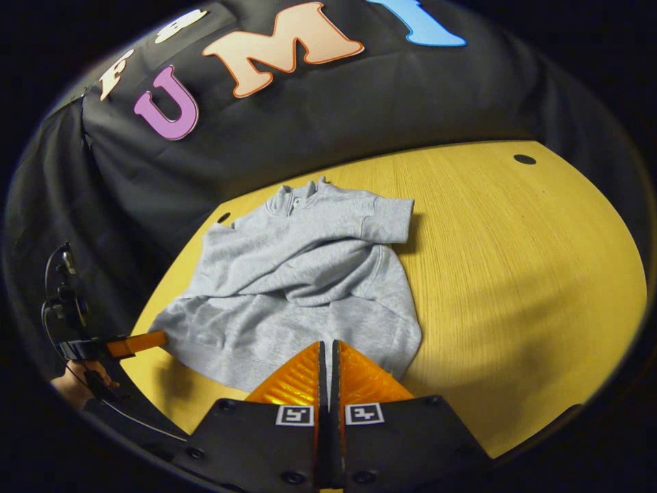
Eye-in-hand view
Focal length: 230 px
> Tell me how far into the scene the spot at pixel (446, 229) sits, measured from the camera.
That's 11.0 inches.
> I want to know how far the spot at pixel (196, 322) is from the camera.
It's 11.4 inches away.
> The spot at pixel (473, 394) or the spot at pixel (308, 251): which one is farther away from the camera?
My answer is the spot at pixel (308, 251).
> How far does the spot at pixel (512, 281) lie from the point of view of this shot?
The depth is 7.1 inches.
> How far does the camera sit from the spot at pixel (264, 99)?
Close to 17.7 inches.
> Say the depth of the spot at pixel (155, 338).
Its depth is about 9.7 inches.
